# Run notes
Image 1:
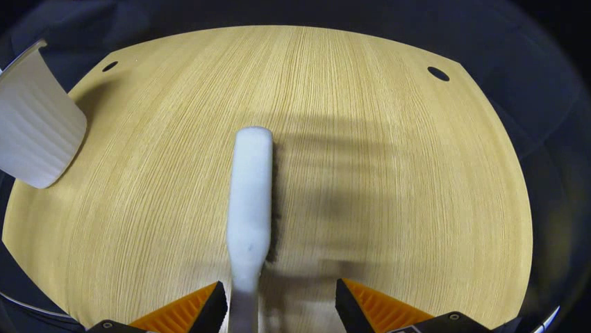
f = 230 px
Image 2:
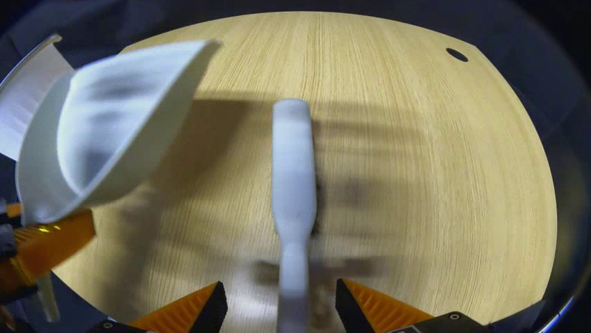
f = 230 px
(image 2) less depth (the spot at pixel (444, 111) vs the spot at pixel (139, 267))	the spot at pixel (139, 267)
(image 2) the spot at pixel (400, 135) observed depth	214mm
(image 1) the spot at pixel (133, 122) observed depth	267mm
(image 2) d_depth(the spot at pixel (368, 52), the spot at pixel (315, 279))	123mm
